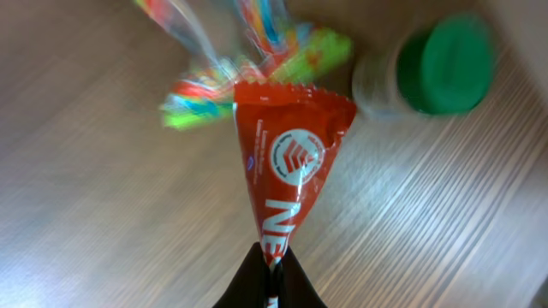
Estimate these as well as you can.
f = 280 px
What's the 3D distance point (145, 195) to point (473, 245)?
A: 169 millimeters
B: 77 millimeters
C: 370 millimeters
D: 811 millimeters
C
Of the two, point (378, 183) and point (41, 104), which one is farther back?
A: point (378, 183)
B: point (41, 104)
A
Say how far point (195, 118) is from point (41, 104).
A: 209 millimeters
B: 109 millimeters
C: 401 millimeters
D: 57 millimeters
B
